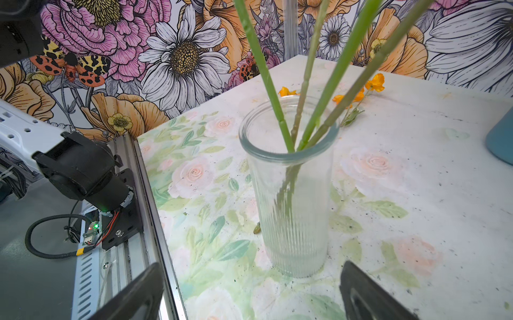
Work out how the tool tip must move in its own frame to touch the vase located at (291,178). right: 2.8 centimetres; up: 2.8 centimetres; forward: 4.3 centimetres
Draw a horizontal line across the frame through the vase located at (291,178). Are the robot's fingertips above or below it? below
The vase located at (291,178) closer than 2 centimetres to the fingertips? no
